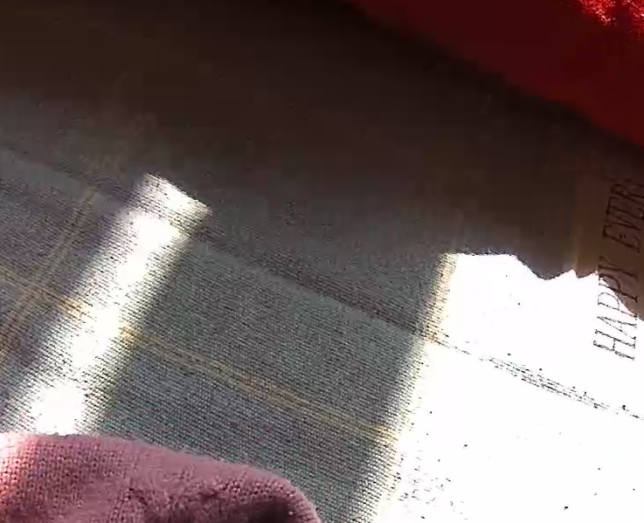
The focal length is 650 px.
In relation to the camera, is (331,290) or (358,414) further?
(331,290)

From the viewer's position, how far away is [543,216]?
1.003 ft

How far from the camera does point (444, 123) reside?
0.32m

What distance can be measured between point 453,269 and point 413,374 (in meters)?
0.06

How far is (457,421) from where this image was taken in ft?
0.79

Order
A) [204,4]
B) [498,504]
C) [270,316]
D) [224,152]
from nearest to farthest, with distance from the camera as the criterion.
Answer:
[498,504] → [270,316] → [224,152] → [204,4]

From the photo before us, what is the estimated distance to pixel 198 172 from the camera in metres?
0.28

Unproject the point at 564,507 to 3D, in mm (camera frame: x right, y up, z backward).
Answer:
(94, -95, -227)

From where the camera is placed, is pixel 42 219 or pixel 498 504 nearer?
pixel 498 504

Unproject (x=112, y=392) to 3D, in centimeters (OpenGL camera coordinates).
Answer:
(-7.7, -4.4, -22.3)

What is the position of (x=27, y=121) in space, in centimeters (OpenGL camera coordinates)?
(-14.0, 7.1, -28.2)

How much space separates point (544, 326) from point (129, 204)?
186 millimetres

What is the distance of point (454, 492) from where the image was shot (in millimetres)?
225

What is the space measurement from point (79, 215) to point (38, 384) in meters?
0.07

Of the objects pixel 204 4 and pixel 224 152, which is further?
pixel 204 4

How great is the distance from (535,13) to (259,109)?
0.14m

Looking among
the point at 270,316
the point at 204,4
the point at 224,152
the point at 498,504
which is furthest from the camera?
the point at 204,4

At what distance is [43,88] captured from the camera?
0.965 feet

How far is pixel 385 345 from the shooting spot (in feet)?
0.83

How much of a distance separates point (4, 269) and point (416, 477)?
181 mm

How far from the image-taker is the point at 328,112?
1.026ft

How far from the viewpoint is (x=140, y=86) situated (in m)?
0.30

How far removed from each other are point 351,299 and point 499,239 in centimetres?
8.0
